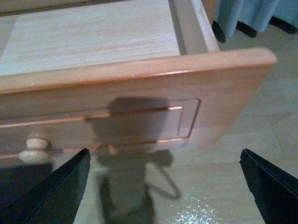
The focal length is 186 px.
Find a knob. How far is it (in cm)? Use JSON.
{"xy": [35, 149], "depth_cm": 16.3}
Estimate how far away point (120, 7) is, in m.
0.325
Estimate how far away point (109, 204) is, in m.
0.472
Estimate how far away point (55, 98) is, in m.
0.120
